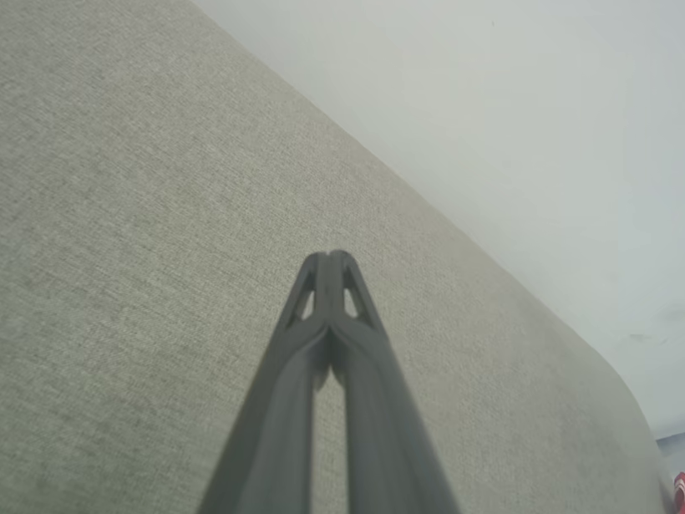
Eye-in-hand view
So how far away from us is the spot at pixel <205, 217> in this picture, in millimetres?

233 millimetres

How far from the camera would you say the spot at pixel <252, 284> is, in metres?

0.231 metres

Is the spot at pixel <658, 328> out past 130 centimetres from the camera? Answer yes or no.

no

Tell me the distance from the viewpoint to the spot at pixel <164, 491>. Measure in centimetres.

16.2 centimetres

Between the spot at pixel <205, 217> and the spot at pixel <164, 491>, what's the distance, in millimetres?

134 millimetres

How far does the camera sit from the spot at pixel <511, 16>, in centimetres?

49.9 centimetres

